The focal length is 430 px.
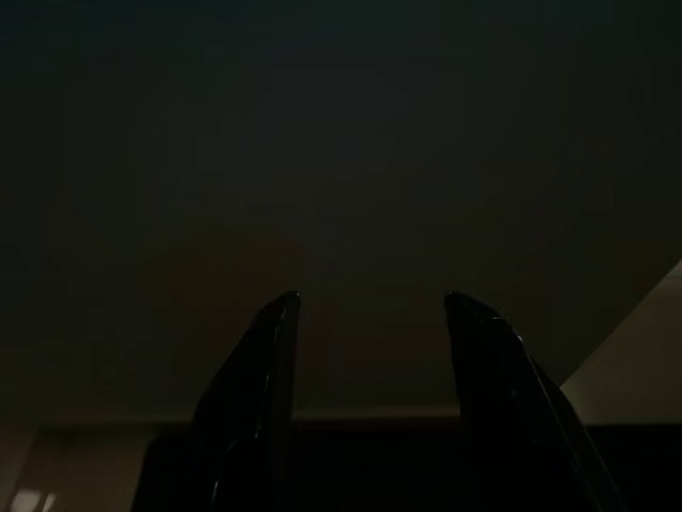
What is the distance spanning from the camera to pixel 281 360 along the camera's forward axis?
0.278ft

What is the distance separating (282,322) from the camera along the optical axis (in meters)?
0.093
